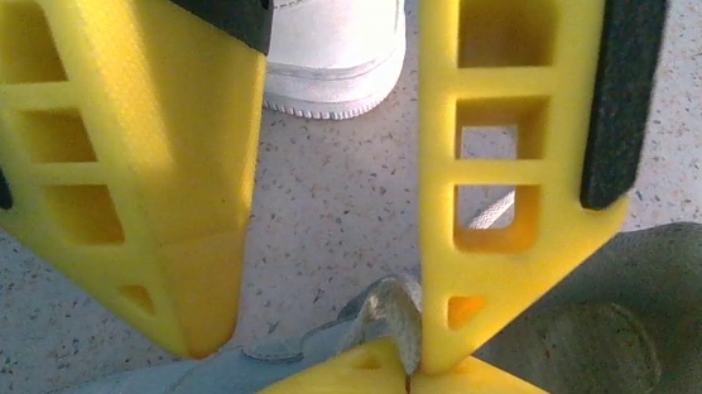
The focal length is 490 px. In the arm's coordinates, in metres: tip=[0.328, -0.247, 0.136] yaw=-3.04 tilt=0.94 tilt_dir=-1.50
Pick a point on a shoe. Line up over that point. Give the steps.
Shoe: at (336, 52)
Going straight down, the gripper lands at: (409, 370)
Gap right in the picture ~ -0.031 m
Gap up in the picture ~ 0.143 m
Picture right, in the arm's axes = (cos(yaw), sin(yaw)) = (cos(-3.04), sin(-3.04)) = (-0.995, -0.101)
Picture up, in the arm's axes = (-sin(yaw), cos(yaw)) = (0.101, -0.995)
Move = gap right * picture right + gap up * picture up = -0.031 * (-0.995, -0.101) + 0.143 * (0.101, -0.995) = (0.045, -0.139) m
Goal = tip + move = (0.328, -0.247) + (0.045, -0.139) = (0.373, -0.386) m
Distance to move = sqrt(0.045**2 + (-0.139)**2) = 0.146 m
Lined up already (within 0.02 m)? 0.146 >= 0.02, so no
